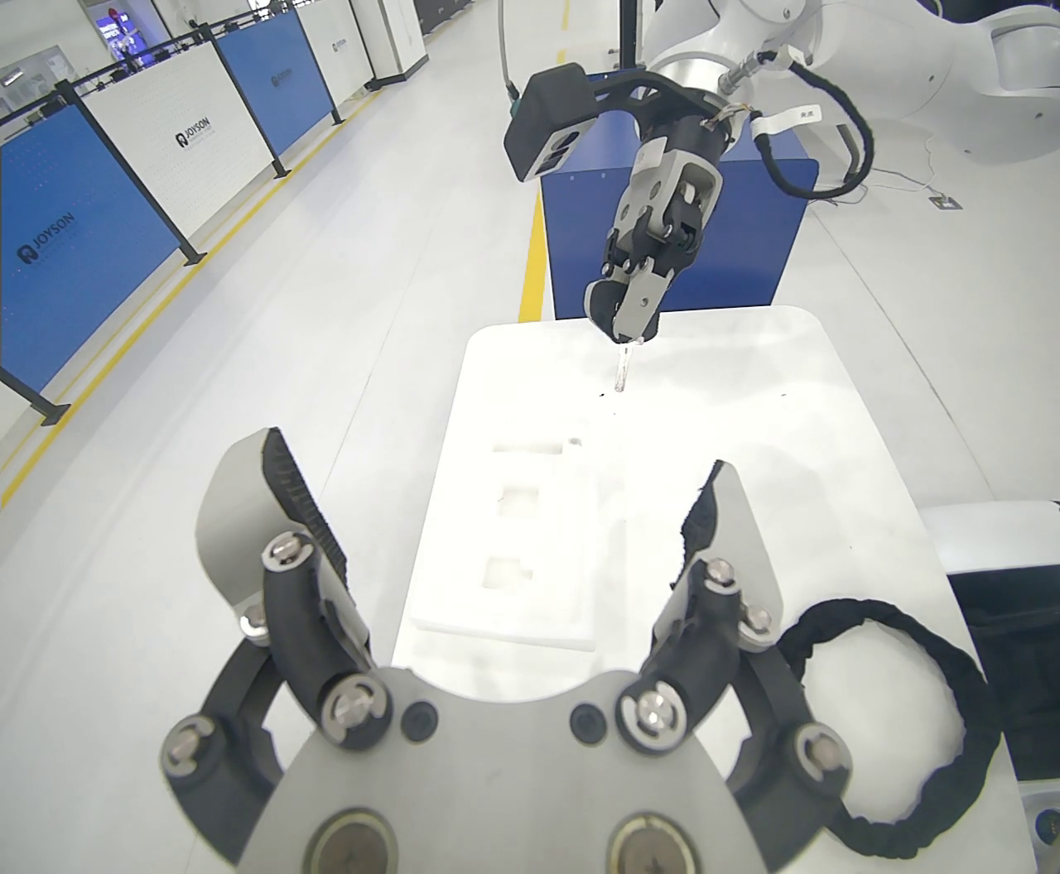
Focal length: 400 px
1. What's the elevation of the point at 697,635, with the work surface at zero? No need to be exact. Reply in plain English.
It's 15 in up.
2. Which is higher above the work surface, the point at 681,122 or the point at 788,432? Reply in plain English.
The point at 681,122 is higher.
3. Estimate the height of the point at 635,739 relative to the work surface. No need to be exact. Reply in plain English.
Its height is 15 in.
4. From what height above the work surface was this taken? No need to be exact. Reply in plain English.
The camera is at 18 in.
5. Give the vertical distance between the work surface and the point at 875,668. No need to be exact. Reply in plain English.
Its height is 0 in.
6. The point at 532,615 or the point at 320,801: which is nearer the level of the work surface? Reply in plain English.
It's the point at 532,615.
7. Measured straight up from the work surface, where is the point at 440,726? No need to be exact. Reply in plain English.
Its height is 15 in.
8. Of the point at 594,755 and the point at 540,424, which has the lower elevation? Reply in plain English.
The point at 540,424 is lower.
